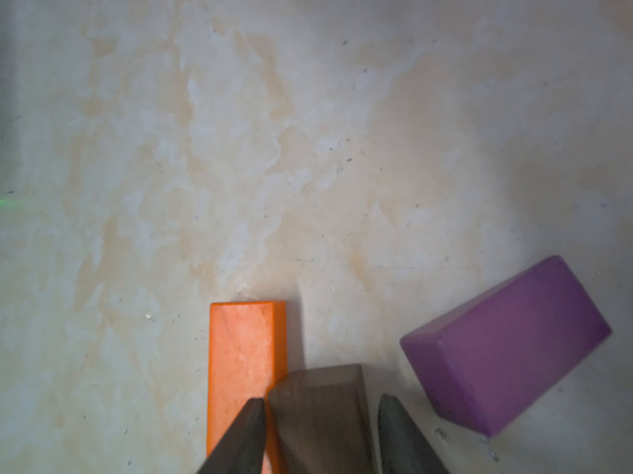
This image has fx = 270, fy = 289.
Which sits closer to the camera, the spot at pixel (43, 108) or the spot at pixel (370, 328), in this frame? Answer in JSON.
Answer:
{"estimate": "spot at pixel (370, 328)"}
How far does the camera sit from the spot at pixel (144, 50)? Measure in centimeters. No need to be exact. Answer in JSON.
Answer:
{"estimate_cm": 17}
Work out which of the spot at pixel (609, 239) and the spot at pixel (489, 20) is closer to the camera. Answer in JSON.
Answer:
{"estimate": "spot at pixel (609, 239)"}
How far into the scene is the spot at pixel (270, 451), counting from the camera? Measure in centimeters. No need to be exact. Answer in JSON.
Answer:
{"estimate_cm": 8}
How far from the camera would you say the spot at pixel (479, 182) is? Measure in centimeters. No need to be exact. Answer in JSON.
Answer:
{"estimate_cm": 10}
